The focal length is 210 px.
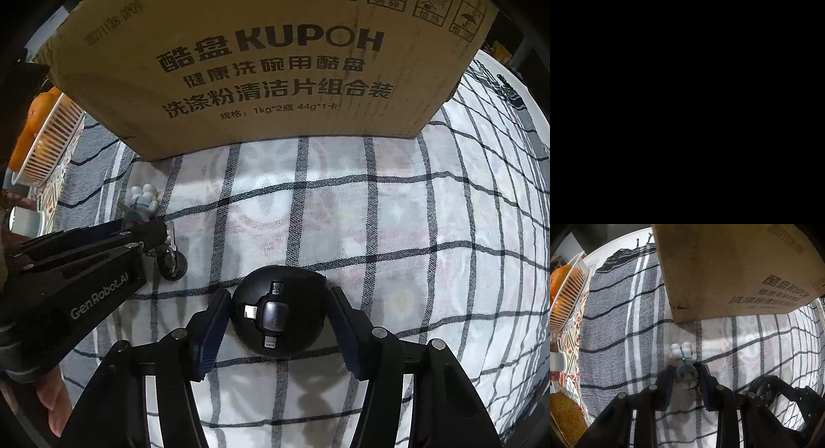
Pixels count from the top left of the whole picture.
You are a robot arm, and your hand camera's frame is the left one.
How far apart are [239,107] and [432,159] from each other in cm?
15.5

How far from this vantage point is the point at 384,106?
0.10 metres

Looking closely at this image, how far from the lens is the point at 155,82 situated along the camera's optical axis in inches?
2.96

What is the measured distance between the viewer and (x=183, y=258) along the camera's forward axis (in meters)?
0.14

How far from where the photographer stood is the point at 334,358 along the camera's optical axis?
0.396 ft

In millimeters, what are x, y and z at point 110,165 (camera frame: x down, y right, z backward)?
(-78, -182, -166)

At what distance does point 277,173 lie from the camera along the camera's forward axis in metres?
0.14

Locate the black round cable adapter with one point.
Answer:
(278, 310)

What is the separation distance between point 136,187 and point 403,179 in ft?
0.69

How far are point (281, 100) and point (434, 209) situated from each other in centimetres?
13.3

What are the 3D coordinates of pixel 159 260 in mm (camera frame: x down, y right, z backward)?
(17, -88, -138)

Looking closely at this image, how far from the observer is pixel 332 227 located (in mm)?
135

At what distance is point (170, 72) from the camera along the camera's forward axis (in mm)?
71

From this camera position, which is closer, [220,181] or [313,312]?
[313,312]

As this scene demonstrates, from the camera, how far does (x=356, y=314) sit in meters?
0.09

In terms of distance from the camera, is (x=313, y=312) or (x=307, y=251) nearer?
(x=313, y=312)

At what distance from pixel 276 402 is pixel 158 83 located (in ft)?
0.70

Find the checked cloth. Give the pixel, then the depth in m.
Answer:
[395, 214], 0.131 m
